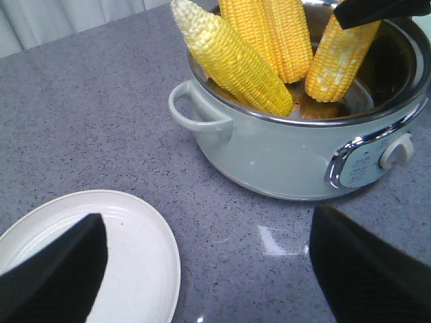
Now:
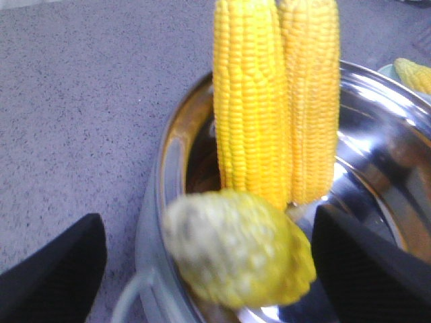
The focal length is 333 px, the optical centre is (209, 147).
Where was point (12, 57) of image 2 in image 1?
[117, 45]
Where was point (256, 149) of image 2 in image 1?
[245, 33]
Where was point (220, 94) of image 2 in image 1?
[221, 7]
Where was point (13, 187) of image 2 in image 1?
[124, 106]
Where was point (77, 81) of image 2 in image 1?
[155, 51]
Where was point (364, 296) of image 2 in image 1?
on the gripper
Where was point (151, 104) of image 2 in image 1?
hidden
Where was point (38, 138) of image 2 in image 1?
[135, 82]
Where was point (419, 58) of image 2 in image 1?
out of view
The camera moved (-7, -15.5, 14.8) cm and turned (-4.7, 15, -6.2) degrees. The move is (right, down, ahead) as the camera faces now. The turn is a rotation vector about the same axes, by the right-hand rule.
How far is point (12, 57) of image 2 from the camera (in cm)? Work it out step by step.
In image 1: (117, 45)
Lens distortion: small
With the camera's turn undone = (117, 45) rotated by (4.7, -15, 6.2) degrees = (24, -16)
Shift in y = -16 − 57 = -73 px
Pixels from centre = -16 − 147 = -163 px
Depth = (focal length × move down − pixels from centre × move ahead) / shift = (333 × (-15.5) − (-163) × 14.8) / (-73) = (-5161.5 − (-2412.4)) / (-73) = -2749.1 / (-73) = 37.7 cm
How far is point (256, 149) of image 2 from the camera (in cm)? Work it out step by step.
In image 1: (245, 33)
Lens distortion: small
With the camera's turn undone = (245, 33) rotated by (4.7, -15, 6.2) degrees = (171, 1)
Shift in y = 1 − 149 = -148 px
Pixels from centre = 1 − 147 = -146 px
Depth = (focal length × move down − pixels from centre × move ahead) / shift = (333 × (-15.5) − (-146) × 14.8) / (-148) = (-5161.5 − (-2160.8)) / (-148) = -3000.7 / (-148) = 20.3 cm
